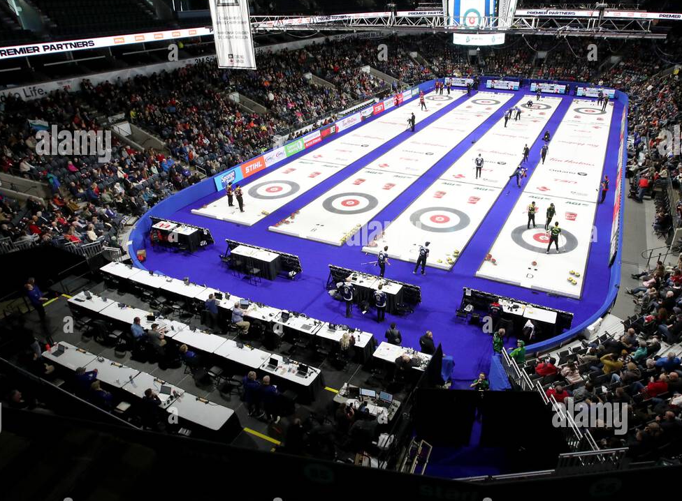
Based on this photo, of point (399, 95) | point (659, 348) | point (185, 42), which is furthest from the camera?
point (399, 95)

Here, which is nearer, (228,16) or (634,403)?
(634,403)

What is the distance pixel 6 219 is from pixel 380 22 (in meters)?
44.7

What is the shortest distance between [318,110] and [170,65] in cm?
1070

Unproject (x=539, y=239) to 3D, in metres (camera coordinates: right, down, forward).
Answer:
(8.27, -0.44, 18.09)

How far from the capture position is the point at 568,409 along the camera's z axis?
8263 millimetres

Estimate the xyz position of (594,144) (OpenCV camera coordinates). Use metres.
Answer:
(17.27, -7.25, 29.45)

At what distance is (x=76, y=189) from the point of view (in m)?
20.8

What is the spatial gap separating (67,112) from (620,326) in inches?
1076

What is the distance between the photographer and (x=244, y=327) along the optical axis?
39.9ft

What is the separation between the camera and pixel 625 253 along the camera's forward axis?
16.2 metres

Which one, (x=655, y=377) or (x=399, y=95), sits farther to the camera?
(x=399, y=95)

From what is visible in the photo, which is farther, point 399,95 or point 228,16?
point 399,95

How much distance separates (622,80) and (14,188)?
4900 centimetres

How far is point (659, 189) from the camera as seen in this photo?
20.5 m

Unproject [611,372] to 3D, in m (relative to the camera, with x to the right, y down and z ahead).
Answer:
(6.17, 2.80, 9.64)

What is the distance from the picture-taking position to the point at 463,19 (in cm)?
2385

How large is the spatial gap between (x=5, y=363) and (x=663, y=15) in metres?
46.4

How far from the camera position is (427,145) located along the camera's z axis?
30824mm

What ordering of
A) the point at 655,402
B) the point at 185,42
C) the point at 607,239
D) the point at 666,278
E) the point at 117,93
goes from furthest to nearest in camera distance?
1. the point at 185,42
2. the point at 117,93
3. the point at 607,239
4. the point at 666,278
5. the point at 655,402

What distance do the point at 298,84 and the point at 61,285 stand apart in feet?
92.3

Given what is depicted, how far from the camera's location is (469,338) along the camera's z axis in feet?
42.8

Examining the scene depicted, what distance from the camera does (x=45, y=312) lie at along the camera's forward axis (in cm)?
1417
